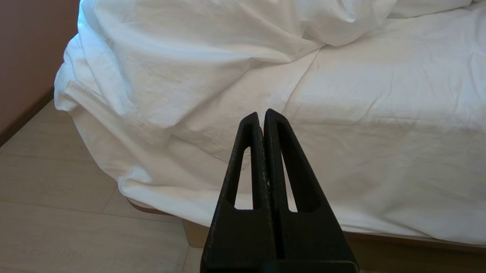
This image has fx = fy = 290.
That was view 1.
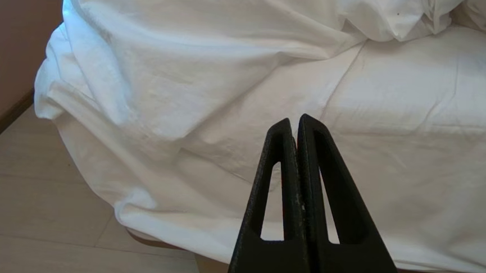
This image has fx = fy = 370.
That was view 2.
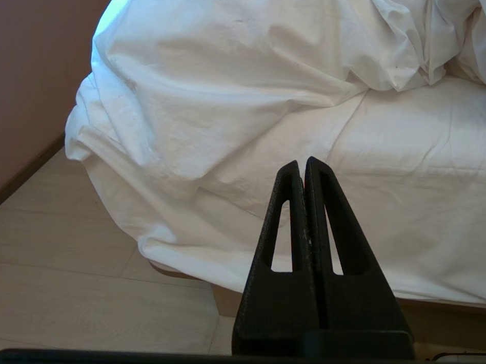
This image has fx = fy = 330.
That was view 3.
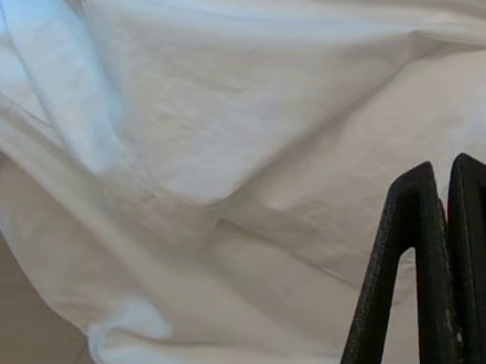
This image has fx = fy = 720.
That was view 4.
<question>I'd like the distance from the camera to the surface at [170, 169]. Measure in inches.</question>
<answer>Measured from the camera, the surface at [170, 169] is 16.7 inches away.</answer>
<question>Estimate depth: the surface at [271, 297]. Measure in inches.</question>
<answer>The surface at [271, 297] lies at roughly 20.1 inches from the camera.</answer>
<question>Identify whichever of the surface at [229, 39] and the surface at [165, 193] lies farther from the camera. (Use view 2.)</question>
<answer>Comparing the surface at [229, 39] with the surface at [165, 193], the object at greater depth is the surface at [165, 193].</answer>
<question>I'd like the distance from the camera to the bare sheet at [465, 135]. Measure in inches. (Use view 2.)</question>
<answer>The range from the camera to the bare sheet at [465, 135] is 14.9 inches.</answer>
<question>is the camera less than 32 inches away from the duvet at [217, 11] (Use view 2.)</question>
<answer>yep</answer>
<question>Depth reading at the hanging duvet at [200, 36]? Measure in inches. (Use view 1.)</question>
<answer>From where the picture was taken, the hanging duvet at [200, 36] is about 15.5 inches away.</answer>
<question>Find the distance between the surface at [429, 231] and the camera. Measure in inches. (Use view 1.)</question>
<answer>The depth at the surface at [429, 231] is 18.5 inches.</answer>
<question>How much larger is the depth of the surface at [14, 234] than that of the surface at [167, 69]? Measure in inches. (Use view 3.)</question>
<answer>Behind the surface at [167, 69], at a greater camera distance, sits the surface at [14, 234], by 27.3 inches.</answer>
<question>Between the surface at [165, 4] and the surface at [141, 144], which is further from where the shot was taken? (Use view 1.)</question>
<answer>Between the surface at [141, 144] and the surface at [165, 4], the object deeper in the scene is the surface at [141, 144].</answer>
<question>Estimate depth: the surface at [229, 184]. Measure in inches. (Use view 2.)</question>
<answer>The depth of the surface at [229, 184] is 19.5 inches.</answer>
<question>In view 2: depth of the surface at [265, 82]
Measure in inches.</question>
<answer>Relative to the camera, the surface at [265, 82] sits at a depth of 16.1 inches.</answer>
